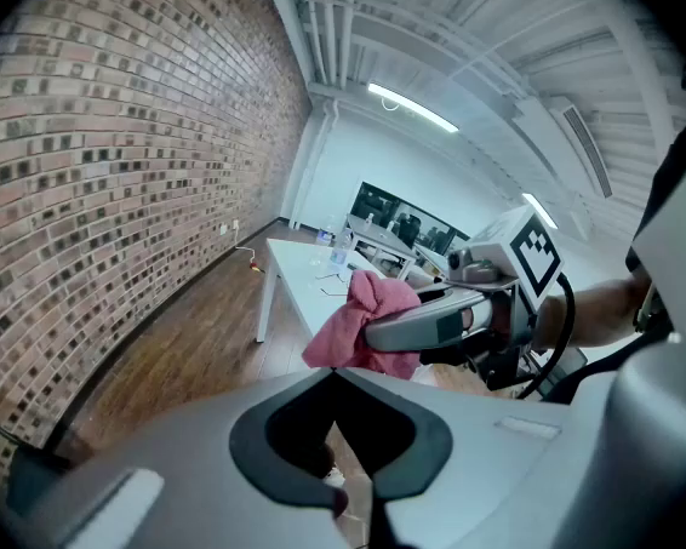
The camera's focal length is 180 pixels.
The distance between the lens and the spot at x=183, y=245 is 1.0 m.
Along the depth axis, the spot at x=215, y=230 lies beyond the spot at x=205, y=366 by 0.6 m.
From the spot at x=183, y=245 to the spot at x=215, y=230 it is 0.4 m.
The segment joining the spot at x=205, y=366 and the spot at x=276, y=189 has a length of 2.4 m.
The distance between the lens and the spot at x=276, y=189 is 2.4 m.
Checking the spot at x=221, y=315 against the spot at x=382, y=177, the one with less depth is the spot at x=221, y=315.
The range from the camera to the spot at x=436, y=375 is 1.5 m.
